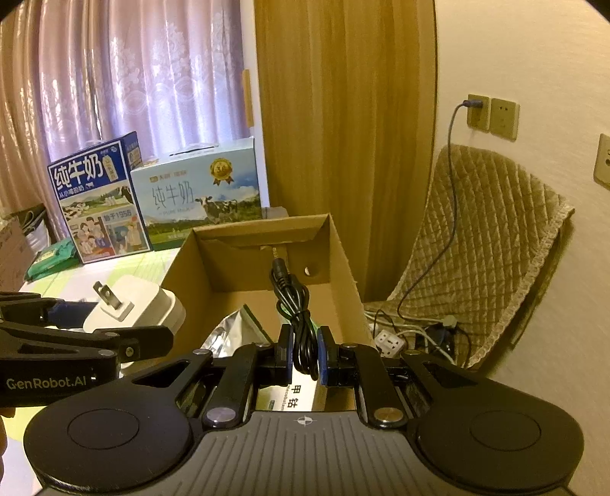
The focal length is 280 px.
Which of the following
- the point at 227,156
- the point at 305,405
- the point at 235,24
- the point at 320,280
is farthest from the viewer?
the point at 235,24

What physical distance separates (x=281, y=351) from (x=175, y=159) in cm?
54.8

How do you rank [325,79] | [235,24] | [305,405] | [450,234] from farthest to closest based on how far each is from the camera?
[235,24], [450,234], [325,79], [305,405]

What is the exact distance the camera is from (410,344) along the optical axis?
0.740m

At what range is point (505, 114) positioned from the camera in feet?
1.487

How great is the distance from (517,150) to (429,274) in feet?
1.388

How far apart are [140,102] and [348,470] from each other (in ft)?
5.451

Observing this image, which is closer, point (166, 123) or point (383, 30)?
point (383, 30)

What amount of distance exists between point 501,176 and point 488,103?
0.642 ft

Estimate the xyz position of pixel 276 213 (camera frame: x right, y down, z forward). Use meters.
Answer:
(-0.073, -0.129, 0.720)

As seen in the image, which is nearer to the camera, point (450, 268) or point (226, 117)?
point (450, 268)

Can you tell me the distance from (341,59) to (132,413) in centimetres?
76.1

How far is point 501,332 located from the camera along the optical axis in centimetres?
49.1

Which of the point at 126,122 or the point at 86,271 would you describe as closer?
the point at 86,271

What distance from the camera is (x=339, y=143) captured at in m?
0.698

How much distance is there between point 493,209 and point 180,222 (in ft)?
2.261

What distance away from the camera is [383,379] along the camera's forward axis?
0.235 ft

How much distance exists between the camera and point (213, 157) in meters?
0.523

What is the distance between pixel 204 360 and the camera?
0.265 ft

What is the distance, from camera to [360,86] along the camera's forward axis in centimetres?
62.0

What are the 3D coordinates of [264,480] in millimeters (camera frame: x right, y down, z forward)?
(-7, 37, 38)

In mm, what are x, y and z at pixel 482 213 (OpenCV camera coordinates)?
(400, -116, 551)

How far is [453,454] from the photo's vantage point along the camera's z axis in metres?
0.041
